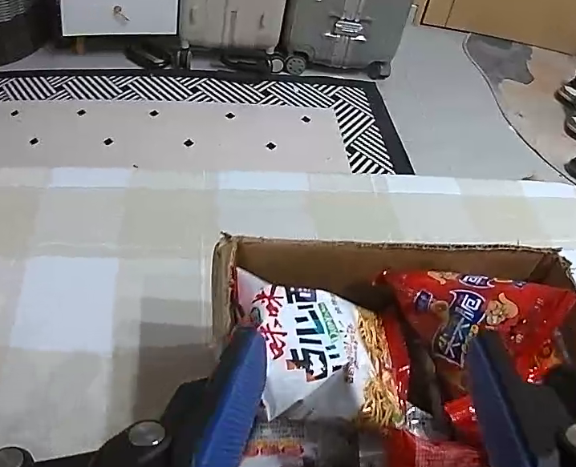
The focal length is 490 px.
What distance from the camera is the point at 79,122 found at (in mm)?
1436

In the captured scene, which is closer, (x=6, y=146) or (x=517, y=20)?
(x=6, y=146)

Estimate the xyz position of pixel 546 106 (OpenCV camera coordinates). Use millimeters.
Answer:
(1156, -580, 1953)

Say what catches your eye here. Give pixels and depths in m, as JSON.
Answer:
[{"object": "worktop", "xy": [62, 287], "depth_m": 0.393}]

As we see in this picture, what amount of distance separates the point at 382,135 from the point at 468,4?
143.2 cm

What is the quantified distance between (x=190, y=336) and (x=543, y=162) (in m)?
1.646

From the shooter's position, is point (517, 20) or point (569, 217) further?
point (517, 20)

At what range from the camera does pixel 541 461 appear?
69 millimetres

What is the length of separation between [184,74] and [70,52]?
51.4cm

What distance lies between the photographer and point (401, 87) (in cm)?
182.0

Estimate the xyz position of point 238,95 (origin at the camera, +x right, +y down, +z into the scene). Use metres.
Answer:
(-0.175, -0.462, 1.618)

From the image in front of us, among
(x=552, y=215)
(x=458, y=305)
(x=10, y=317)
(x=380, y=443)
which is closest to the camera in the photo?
(x=380, y=443)

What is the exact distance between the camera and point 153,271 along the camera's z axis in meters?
0.418

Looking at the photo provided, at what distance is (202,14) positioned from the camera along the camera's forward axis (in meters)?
1.651

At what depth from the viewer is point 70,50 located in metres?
1.731

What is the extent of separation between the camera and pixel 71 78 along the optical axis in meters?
1.602

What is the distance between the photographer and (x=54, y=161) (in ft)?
4.300

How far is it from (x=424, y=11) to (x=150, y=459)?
2.767 metres
